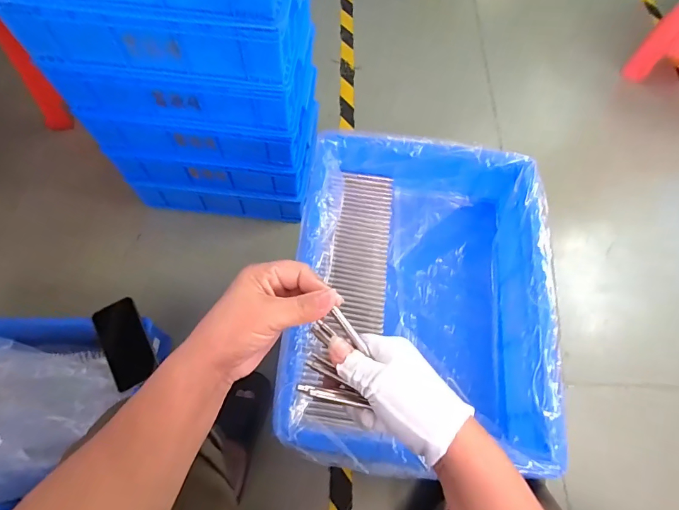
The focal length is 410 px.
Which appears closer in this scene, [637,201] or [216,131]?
[216,131]

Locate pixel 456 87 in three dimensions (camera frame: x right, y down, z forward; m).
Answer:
(0.336, -0.481, 1.163)

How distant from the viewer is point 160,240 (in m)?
0.936

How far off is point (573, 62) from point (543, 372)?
1117mm

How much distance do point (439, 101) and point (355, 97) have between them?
0.244 metres

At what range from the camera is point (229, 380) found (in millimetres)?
328

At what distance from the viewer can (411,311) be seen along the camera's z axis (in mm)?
580

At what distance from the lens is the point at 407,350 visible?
0.329 meters

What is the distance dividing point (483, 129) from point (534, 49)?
1.045ft

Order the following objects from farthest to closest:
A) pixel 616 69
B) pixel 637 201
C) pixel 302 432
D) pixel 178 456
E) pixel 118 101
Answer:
pixel 616 69, pixel 637 201, pixel 118 101, pixel 302 432, pixel 178 456

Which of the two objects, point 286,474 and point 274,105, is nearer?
point 274,105

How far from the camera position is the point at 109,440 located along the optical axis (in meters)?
0.298

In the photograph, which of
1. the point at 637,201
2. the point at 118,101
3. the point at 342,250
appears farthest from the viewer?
the point at 637,201

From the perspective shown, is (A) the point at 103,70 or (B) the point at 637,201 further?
(B) the point at 637,201

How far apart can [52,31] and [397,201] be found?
0.559 m

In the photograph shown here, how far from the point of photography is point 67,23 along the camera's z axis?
568mm

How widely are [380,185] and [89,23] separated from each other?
0.467 m

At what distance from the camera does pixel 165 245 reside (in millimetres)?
935

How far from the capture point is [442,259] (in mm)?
611

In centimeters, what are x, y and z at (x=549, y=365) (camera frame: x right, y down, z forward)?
(23.2, 12.2, 44.8)

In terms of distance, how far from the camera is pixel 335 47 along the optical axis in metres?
1.215

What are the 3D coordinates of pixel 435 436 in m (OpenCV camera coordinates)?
(0.067, 0.126, 0.282)

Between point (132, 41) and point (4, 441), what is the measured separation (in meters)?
0.590
